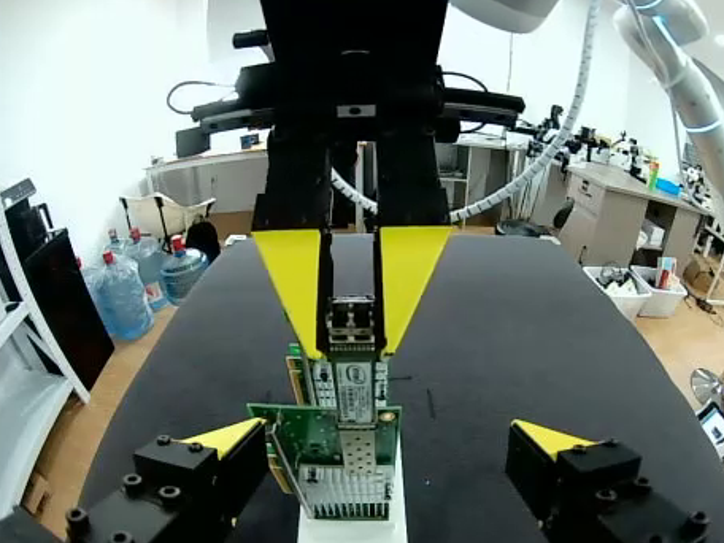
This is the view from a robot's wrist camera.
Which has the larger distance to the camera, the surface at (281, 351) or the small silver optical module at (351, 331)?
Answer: The surface at (281, 351).
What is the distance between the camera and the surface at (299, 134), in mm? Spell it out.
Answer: One hundred twenty-five millimetres.
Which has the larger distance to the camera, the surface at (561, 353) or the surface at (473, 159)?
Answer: The surface at (473, 159).
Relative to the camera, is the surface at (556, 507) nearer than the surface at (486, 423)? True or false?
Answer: True.
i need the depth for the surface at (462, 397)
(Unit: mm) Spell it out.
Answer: Three hundred three millimetres.
